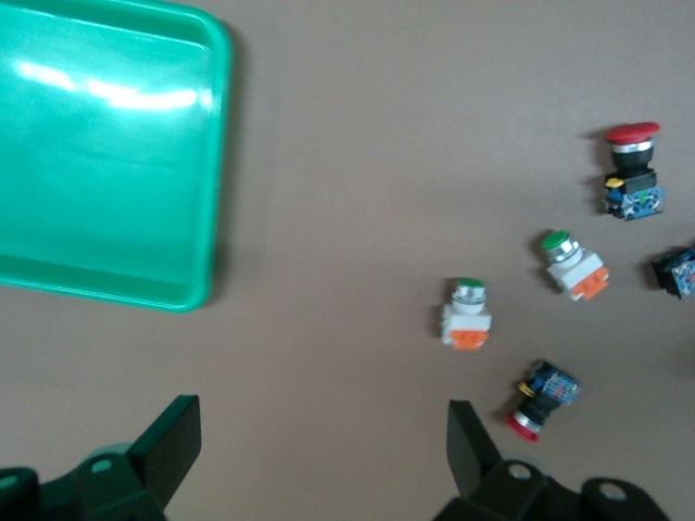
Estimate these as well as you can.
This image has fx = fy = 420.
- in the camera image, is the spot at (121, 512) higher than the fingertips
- no
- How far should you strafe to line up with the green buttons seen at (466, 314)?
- right: 11.6 cm
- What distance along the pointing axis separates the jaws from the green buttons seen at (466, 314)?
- 22.3 cm
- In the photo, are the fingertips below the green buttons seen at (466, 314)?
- yes
